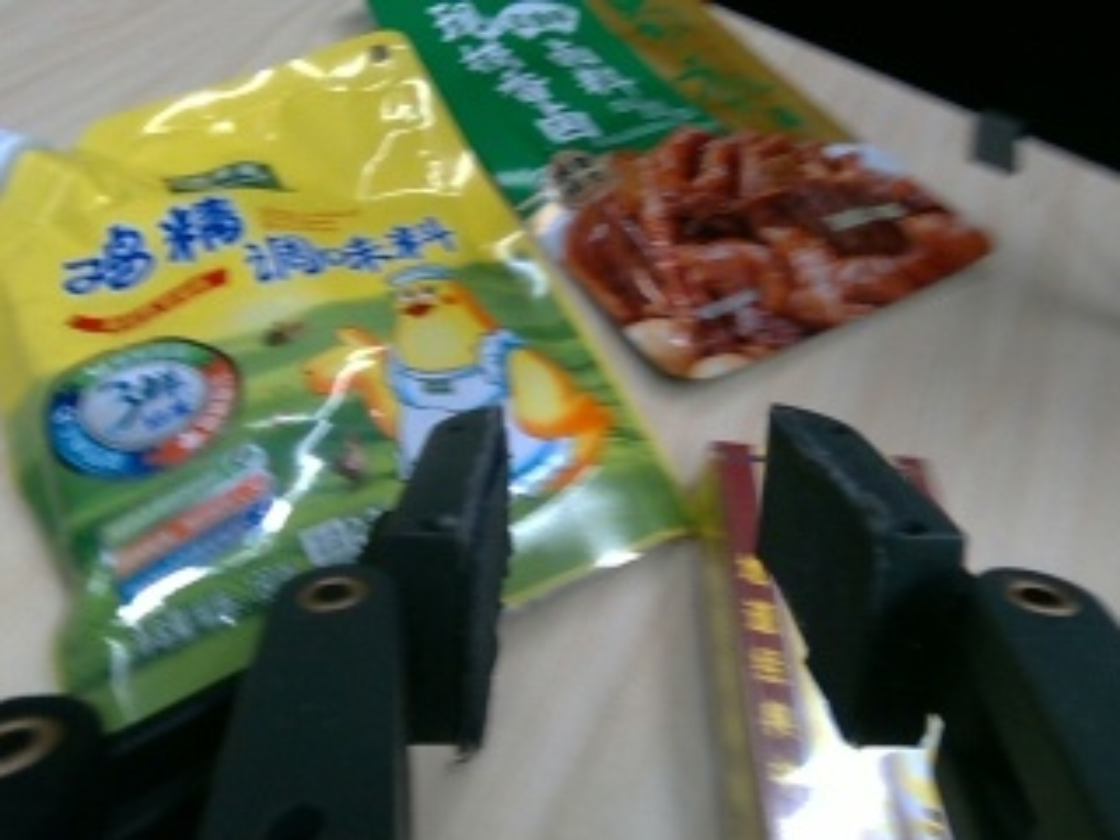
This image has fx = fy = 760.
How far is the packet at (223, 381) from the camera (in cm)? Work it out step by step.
Real size: about 14.5 cm
Edges: (9, 447), (555, 281)
Size in the image = sqrt((555 - 9)^2 + (447 - 281)^2) = 571 px
Distance from the camera = focal length * real size / size in the image = 760 * 14.5 / 571 = 19.3 cm
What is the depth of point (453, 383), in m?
0.19
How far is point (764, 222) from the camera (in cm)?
26.2
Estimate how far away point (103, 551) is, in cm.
15.4
